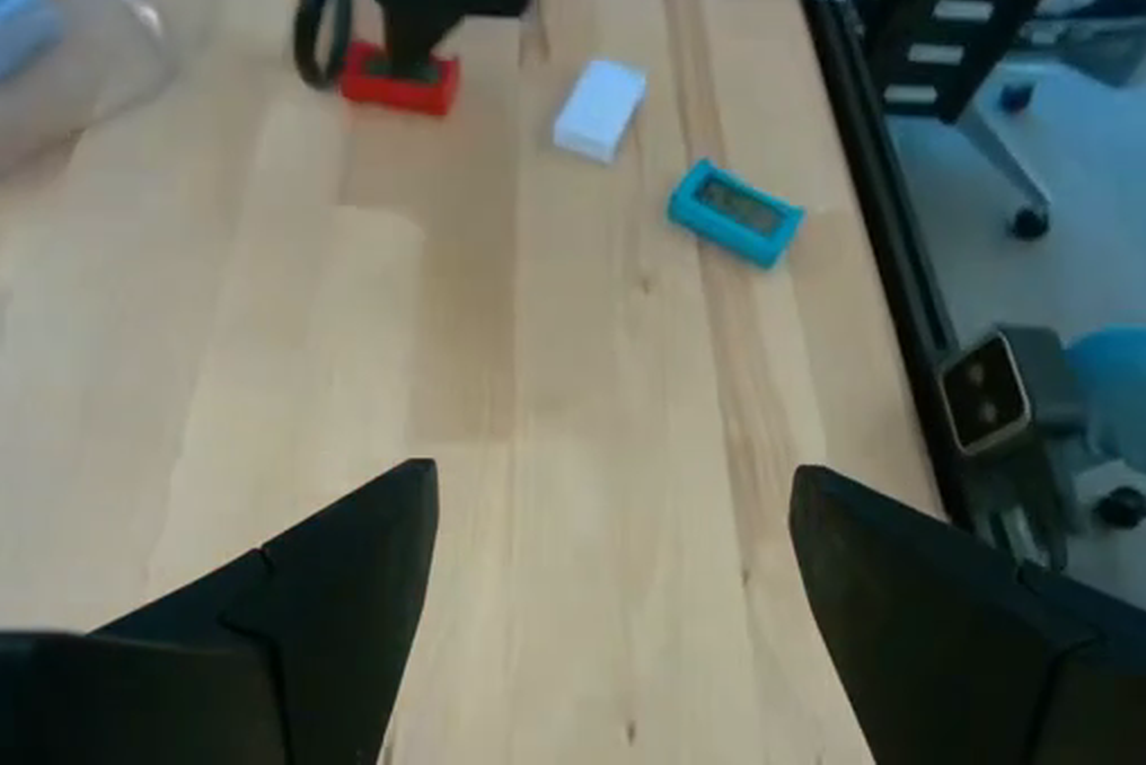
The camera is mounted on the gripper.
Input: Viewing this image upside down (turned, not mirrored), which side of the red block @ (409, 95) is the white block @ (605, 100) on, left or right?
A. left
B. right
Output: A.
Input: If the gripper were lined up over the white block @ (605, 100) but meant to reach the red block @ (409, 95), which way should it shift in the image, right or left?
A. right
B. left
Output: B.
